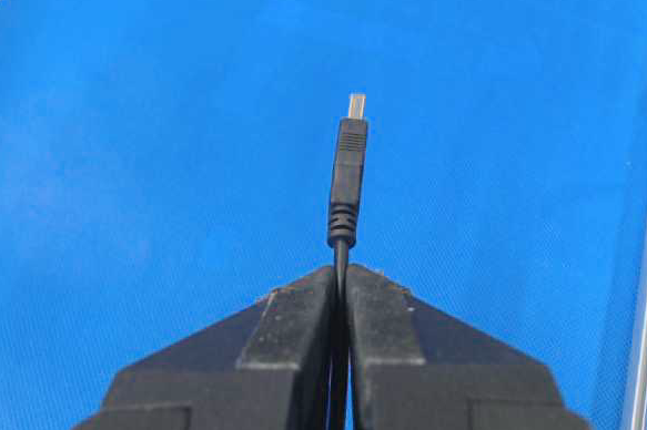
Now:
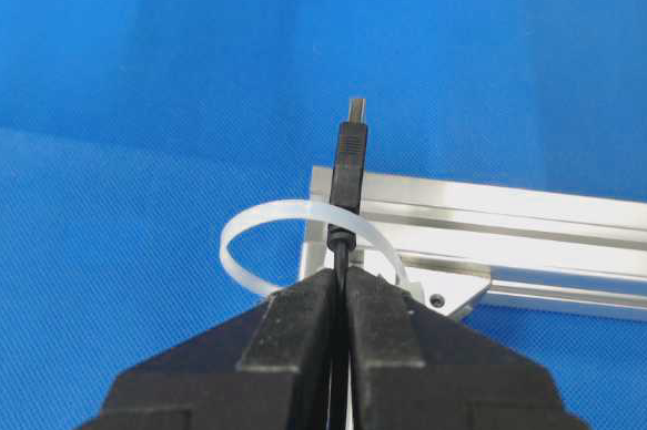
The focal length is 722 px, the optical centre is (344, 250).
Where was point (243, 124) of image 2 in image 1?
[615, 4]
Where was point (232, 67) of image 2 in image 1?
out of view
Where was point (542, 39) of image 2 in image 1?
out of view
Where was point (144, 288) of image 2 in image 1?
[543, 103]
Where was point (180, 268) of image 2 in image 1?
[569, 95]
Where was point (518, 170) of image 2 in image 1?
out of view
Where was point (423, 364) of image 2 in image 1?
on the gripper
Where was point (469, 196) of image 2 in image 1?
out of view
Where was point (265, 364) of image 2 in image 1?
on the gripper
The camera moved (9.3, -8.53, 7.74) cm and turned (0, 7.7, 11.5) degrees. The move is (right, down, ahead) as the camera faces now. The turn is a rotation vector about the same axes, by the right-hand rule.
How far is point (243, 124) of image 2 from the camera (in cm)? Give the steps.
Match in image 1: (615, 4)
Lens distortion: small
Corrected for the turn = (615, 4) rotated by (0, -7.7, -11.5) degrees = (458, -25)
Parallax in x = 458 − 243 = 215 px
Pixels from centre = 458 − 344 = 114 px
Depth = (focal length × move right − pixels from centre × move ahead) / parallax = (722 × 9.3 − 114 × 7.74) / 215 = (6714.6 − 882.36) / 215 = 5832.24 / 215 = 27.1 cm
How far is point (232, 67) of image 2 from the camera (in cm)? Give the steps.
Match in image 1: out of view, so can't triangulate
Depth ≈ 28.3 cm
